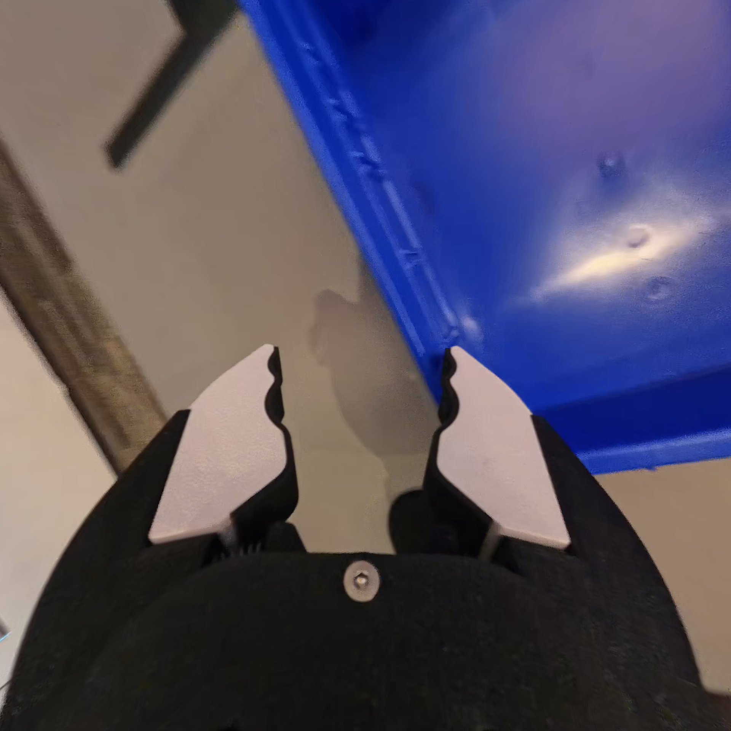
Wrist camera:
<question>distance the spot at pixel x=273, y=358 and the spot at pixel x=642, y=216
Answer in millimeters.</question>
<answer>204 mm</answer>
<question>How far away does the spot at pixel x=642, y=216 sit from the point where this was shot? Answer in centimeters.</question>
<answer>16.3 cm</answer>
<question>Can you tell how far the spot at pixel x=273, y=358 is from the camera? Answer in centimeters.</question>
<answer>11.7 cm</answer>
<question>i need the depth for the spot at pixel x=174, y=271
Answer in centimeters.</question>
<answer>30.7 cm</answer>
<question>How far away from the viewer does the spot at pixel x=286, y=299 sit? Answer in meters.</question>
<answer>0.268 m</answer>
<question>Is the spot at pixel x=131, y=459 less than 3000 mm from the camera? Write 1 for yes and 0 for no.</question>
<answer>1</answer>
